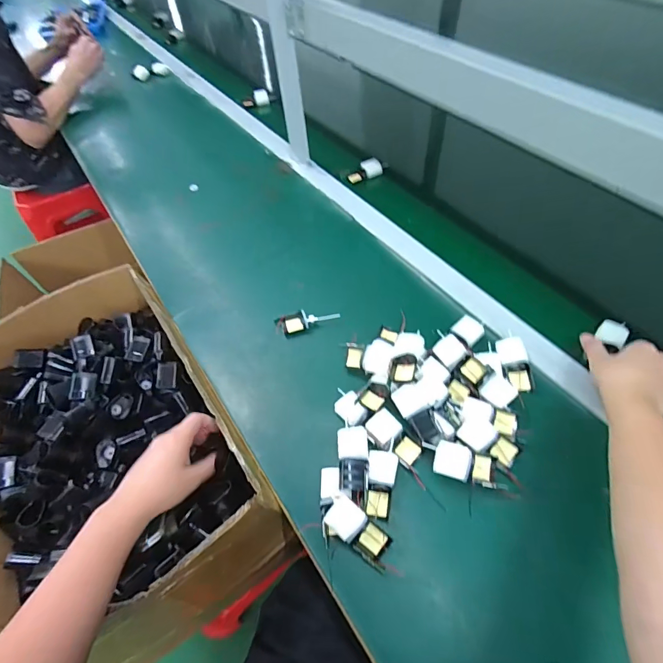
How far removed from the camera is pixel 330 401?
57.0 centimetres

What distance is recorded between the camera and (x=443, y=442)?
49.9cm

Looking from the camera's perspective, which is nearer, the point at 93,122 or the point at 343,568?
the point at 343,568

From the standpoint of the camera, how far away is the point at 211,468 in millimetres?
519

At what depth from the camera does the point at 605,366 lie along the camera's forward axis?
49.3cm

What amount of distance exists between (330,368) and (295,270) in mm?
229

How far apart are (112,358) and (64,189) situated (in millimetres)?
1040

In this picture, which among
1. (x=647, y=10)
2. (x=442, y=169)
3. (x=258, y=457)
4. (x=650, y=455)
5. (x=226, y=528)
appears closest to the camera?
(x=650, y=455)

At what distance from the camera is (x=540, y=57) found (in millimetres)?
865

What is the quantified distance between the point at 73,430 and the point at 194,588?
0.969 feet

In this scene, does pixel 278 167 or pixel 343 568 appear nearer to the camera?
pixel 343 568

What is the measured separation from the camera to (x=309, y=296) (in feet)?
2.286

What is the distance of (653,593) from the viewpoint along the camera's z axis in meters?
0.293

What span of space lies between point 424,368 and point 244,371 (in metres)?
0.269

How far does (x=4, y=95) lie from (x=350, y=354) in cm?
114.1

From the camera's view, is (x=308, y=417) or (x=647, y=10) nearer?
(x=308, y=417)

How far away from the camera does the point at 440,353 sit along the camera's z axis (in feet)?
1.904

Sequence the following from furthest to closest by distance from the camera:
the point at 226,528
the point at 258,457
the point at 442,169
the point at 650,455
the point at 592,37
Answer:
the point at 442,169
the point at 592,37
the point at 258,457
the point at 226,528
the point at 650,455

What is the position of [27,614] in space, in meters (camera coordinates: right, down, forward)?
(-0.274, 0.255, 0.365)

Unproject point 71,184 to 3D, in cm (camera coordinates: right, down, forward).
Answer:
(-87.6, -49.7, 136.0)

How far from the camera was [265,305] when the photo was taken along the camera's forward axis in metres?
0.694

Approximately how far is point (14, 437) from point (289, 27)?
814mm

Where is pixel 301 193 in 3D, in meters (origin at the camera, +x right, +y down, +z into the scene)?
(-0.064, -0.296, 0.867)
